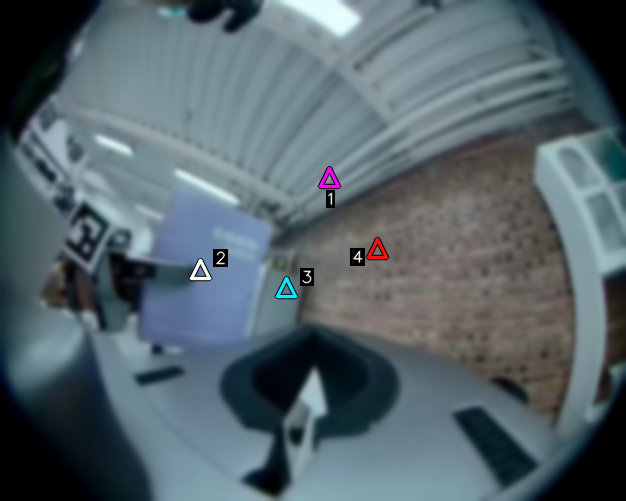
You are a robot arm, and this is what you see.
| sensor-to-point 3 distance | 1.69 metres |
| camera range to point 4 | 1.24 metres |
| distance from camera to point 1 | 1.53 metres |
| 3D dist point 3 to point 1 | 1.35 metres |
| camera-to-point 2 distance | 0.20 metres |
